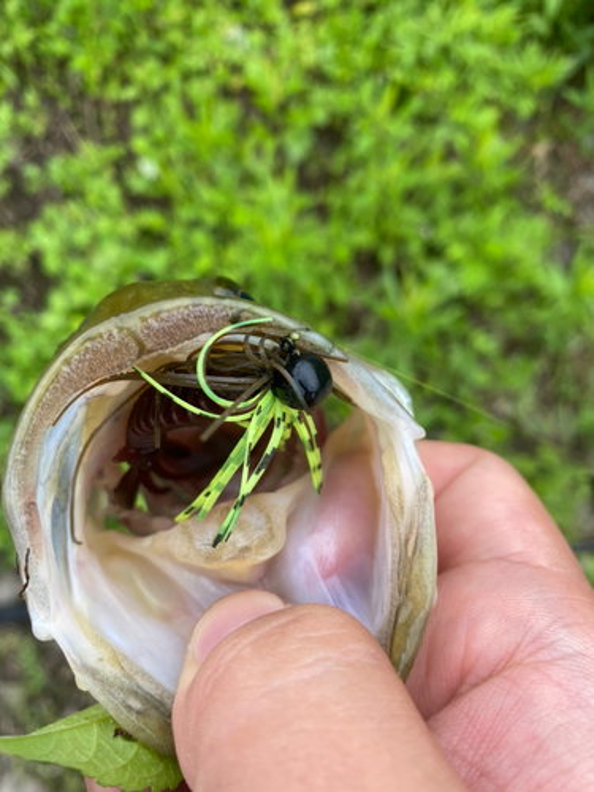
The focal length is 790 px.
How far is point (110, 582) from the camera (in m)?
0.151
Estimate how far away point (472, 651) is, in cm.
16.8
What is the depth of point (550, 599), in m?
0.170
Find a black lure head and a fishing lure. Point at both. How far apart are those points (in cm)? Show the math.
Black lure head: at (303, 380), depth: about 12.8 cm
Fishing lure: at (257, 411), depth: about 13.5 cm
Gap across the image: about 0.9 cm
Depth gap = 13.5 - 12.8 = 0.7 cm
Distance = sqrt(gap across the image^2 + depth gap^2) = sqrt(0.9^2 + 0.7^2) = 1.1 cm
